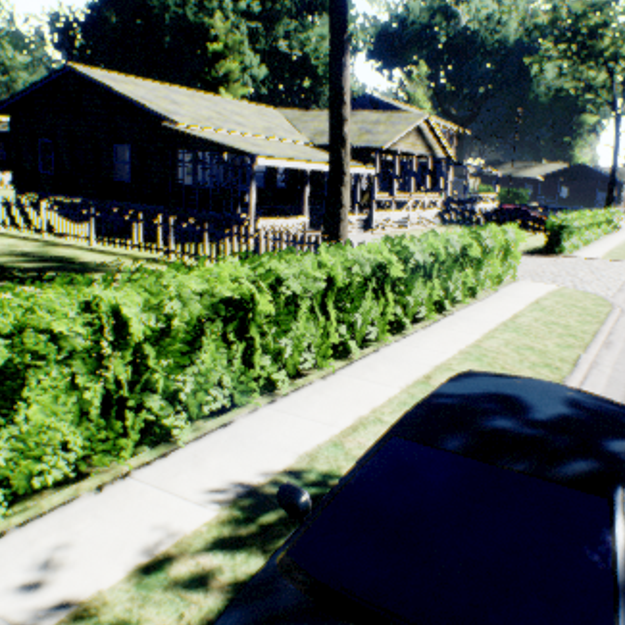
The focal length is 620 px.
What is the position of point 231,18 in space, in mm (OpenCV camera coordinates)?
(-7423, -27865, 60106)

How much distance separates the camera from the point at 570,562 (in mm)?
2769

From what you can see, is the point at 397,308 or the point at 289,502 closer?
the point at 289,502

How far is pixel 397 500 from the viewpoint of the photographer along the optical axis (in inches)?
126

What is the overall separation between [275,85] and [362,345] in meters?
63.6

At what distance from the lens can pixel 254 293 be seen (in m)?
7.77

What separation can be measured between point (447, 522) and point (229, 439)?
4136 millimetres

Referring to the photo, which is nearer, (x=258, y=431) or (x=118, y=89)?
(x=258, y=431)

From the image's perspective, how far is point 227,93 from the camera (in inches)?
2234

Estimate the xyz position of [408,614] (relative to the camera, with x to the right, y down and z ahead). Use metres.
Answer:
(0.44, 1.37, 2.71)

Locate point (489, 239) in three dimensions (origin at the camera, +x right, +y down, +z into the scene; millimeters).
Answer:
(4716, -1905, 16009)

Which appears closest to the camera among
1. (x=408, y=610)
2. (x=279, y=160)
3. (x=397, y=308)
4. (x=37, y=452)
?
(x=408, y=610)

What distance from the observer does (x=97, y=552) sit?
4.76m

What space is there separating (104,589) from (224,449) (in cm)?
235

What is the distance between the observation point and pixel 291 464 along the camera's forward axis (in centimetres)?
631

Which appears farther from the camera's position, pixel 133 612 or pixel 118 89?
pixel 118 89

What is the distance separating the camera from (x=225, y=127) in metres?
27.9

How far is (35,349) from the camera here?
4993 mm

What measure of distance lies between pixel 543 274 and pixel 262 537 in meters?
19.3

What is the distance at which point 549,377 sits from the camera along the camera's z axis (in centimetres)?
959

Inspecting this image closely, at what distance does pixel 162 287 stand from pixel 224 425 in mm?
1829

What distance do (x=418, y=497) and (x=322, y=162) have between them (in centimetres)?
2538

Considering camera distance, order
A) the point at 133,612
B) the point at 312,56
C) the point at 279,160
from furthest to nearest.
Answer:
the point at 312,56 → the point at 279,160 → the point at 133,612
